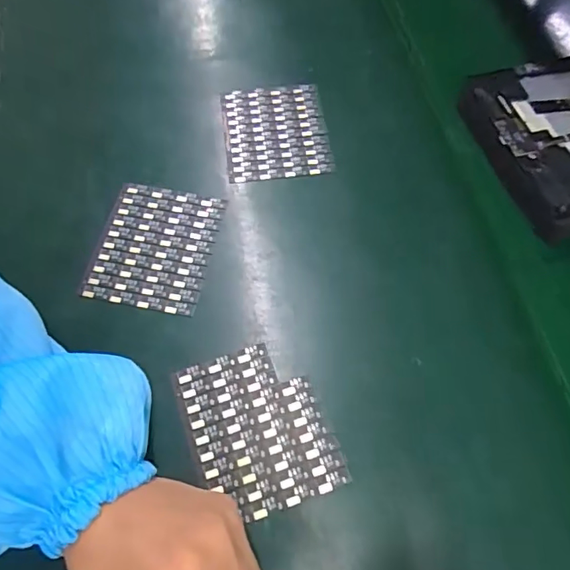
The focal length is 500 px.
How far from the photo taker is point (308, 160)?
0.394 meters

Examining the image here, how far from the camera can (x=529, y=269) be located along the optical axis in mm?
354

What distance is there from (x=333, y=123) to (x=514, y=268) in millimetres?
183

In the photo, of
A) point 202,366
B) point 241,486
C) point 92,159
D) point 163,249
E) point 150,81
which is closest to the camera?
point 241,486

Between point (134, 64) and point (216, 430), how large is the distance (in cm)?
35.5

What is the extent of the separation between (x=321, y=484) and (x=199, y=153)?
26.3 cm

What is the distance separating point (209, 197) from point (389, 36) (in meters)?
0.232

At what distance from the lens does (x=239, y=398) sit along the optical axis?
0.311 m

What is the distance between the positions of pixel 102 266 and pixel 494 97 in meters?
0.333

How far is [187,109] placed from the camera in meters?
0.427

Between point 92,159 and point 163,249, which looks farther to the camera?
point 92,159

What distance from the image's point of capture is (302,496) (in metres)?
0.287

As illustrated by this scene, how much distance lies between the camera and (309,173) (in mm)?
389

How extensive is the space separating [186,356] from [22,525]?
0.127 metres

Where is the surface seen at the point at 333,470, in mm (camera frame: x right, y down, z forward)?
(28, 109, 293)

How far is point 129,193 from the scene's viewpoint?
37.9 centimetres

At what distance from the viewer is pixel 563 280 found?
1.208 ft

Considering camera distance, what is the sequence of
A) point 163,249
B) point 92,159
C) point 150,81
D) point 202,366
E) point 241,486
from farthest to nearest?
point 150,81 → point 92,159 → point 163,249 → point 202,366 → point 241,486

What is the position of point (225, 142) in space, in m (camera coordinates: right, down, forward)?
(-0.048, -0.115, 0.400)

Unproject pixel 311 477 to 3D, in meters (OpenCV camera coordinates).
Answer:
(0.016, 0.113, 0.291)

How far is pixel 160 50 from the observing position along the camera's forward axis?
18.83 inches

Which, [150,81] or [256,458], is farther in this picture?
[150,81]

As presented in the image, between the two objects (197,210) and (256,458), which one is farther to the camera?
(197,210)
